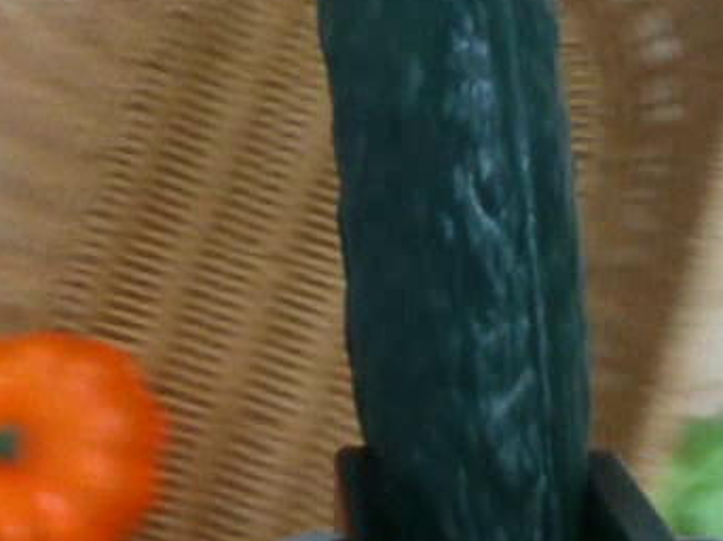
Q: If I'm looking through this camera, how far away is the pumpkin located at (39, 451) (inches)? Tell me briefly.
A: That's 16.1 inches.
Q: For this image, is the camera closer to the cucumber located at (459, 248) or not, when compared with the basket located at (142, 163)? (yes/no)
A: Yes
Q: Could you work out the distance between the spot at pixel (28, 246) and the cucumber located at (459, 248) (inches)? Tell me briefly.
A: I'd say 13.2 inches.
Q: The spot at pixel (650, 525): less than 10 inches from camera? (yes/no)
A: Yes
Q: camera to the spot at pixel (639, 364) longer than camera to the spot at pixel (108, 104)? (yes/no)
A: No
Q: How far off is the basket located at (142, 163) from the pumpkin located at (39, 451) (inches)? Tell me briefly.
A: About 4.7 inches, straight-line.
Q: How far back from the spot at pixel (692, 146) is the spot at pixel (28, 246) along the optical axis (inches)? Tell me briefly.
A: 2.4 inches farther.
Q: What's the 3D distance the spot at pixel (639, 364) to the spot at pixel (692, 146) (inches)? Tell me briefly.
A: About 2.8 inches apart.
